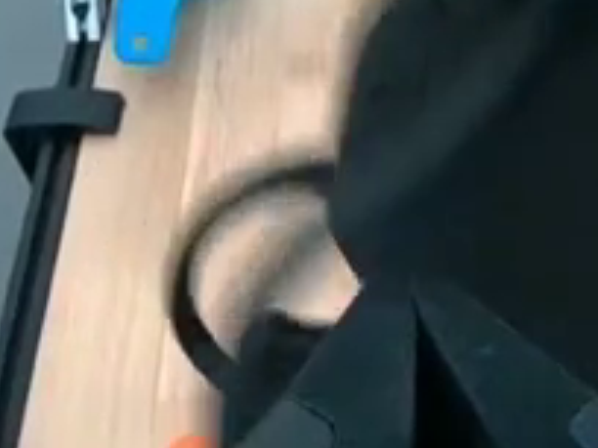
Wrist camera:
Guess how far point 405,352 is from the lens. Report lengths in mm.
Roughly 84 mm
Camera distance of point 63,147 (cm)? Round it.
Roughly 50 cm
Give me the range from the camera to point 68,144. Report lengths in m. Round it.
Roughly 0.50 m
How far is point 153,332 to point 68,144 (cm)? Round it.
Roughly 12 cm
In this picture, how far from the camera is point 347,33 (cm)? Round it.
Roughly 53 cm
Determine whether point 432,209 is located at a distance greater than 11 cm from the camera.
Yes
